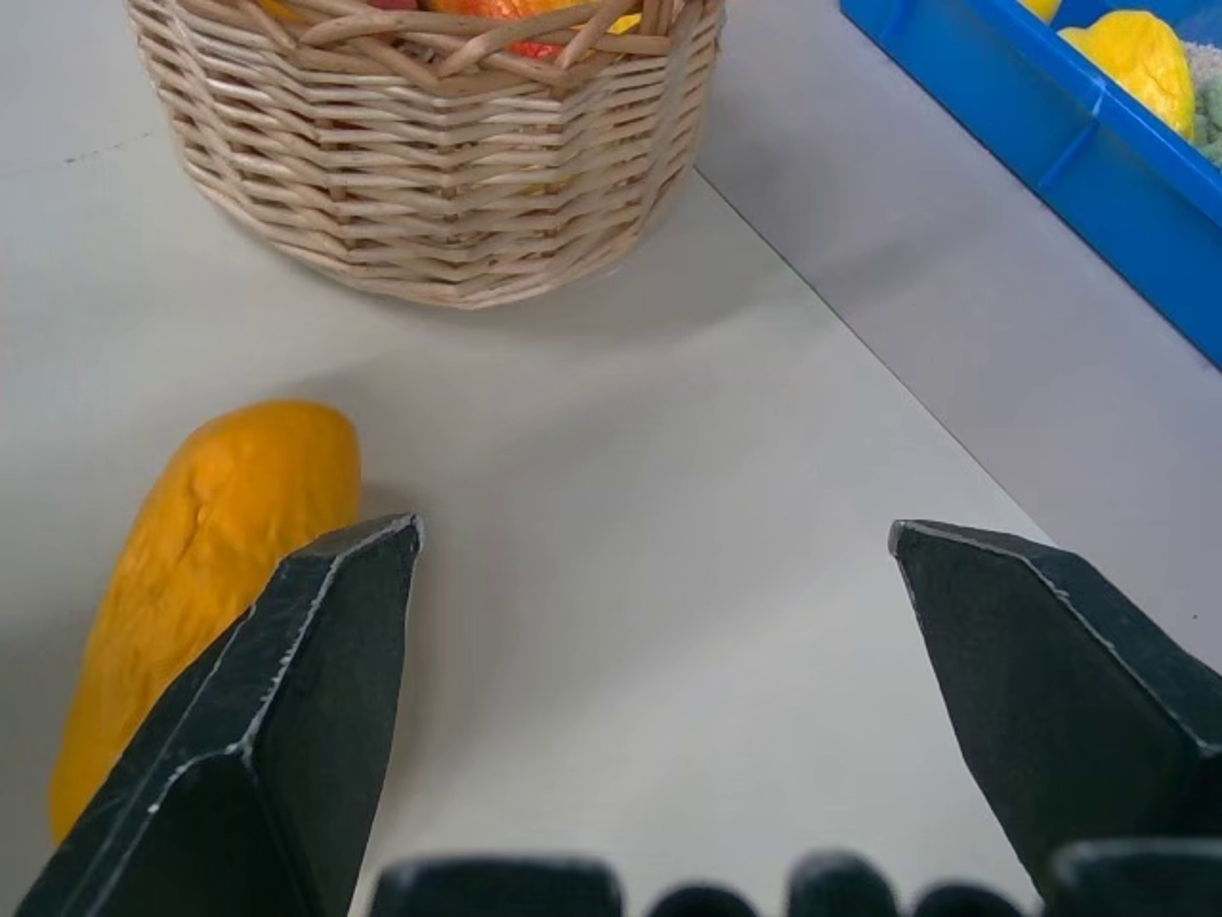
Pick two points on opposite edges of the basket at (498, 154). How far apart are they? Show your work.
Physical size ≈ 16.6 cm
Endpoints: (182, 154), (688, 154)
Apparent size = 688 − 182 = 506 px
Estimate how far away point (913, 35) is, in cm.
39.3
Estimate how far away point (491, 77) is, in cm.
18.3
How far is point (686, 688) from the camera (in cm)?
21.5
